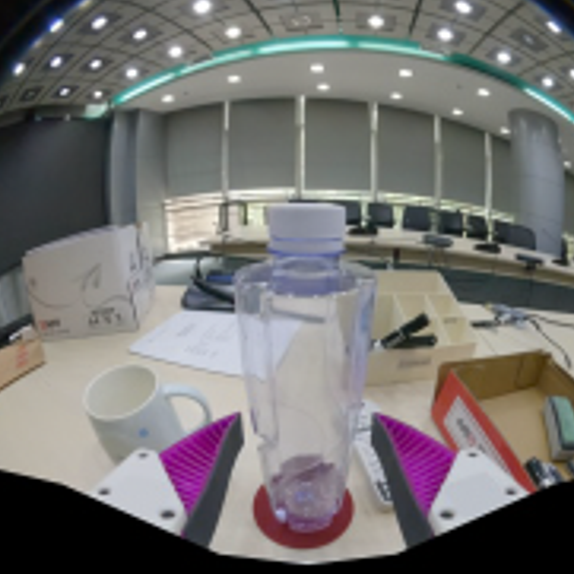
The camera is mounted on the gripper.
Can you tell if pixel x=328, y=77 is more than 20 feet away from the camera? Write 1 for yes and 0 for no.
Answer:
0
From the camera's point of view, how much farther is pixel x=385, y=242 than pixel x=236, y=382 (feet)? Leave out the unit.
Answer:
4.2
Is pixel x=451, y=163 in front of pixel x=385, y=261, as seen from the camera? Write 1 for yes and 0 for no.
Answer:
0
